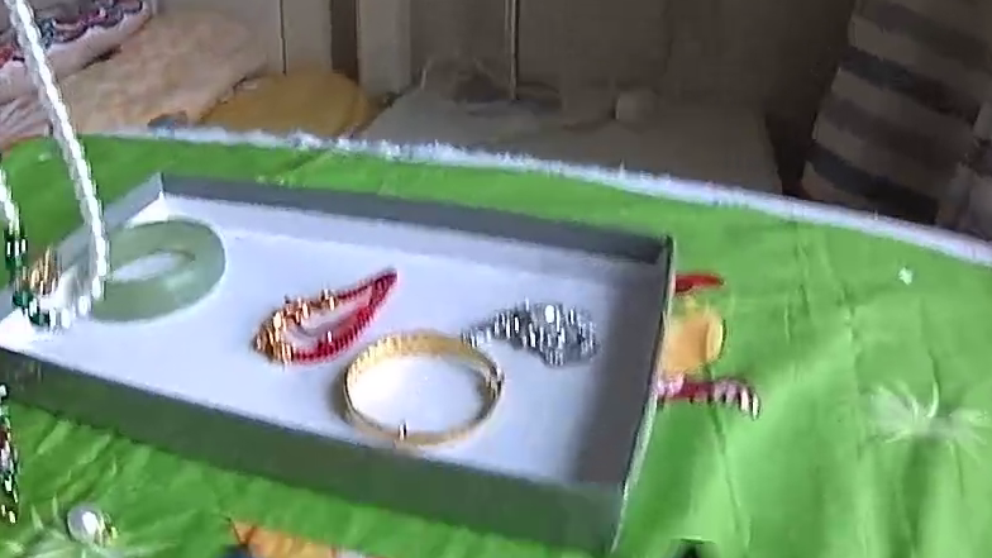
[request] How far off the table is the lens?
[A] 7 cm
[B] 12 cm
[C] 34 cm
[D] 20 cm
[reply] D
